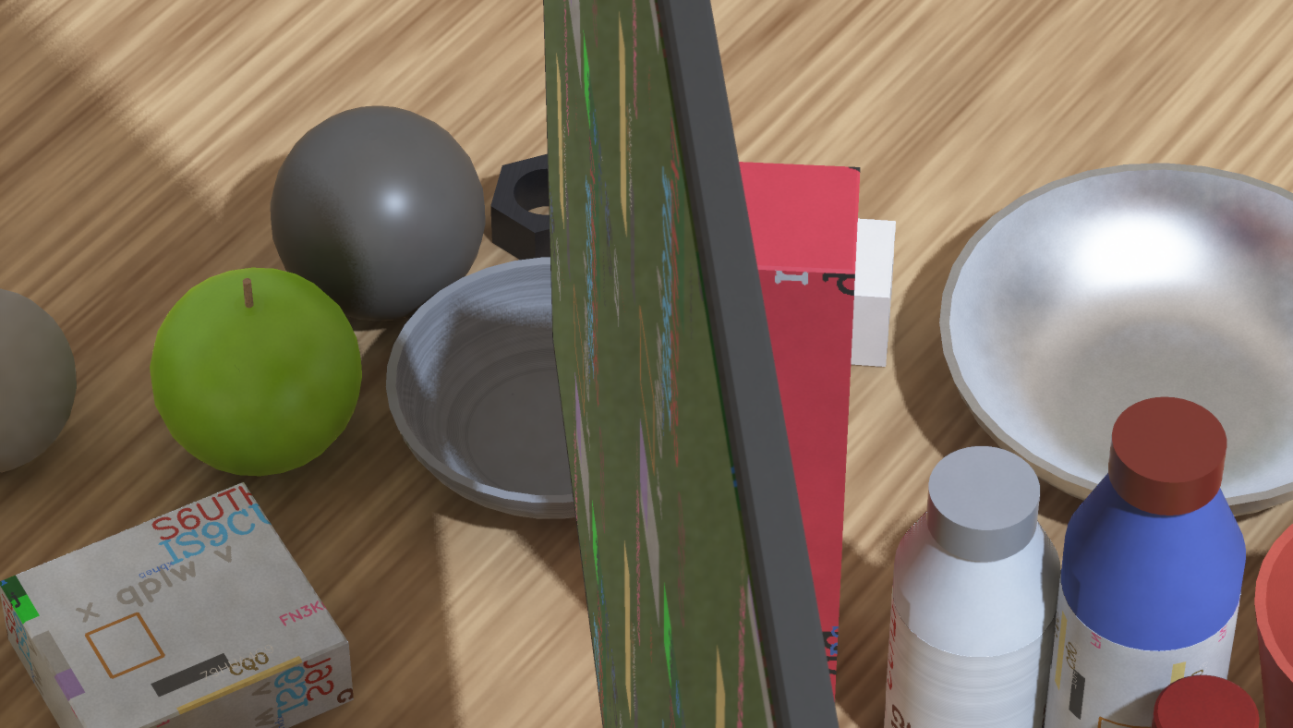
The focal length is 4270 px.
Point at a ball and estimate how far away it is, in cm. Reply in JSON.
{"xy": [378, 211], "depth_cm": 129.1}
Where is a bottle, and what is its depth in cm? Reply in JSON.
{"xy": [1146, 571], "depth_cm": 112.4}
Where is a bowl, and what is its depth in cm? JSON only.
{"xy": [1130, 320], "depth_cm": 133.3}
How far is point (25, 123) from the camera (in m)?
1.400
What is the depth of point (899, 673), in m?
1.191
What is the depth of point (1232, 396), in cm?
131.1
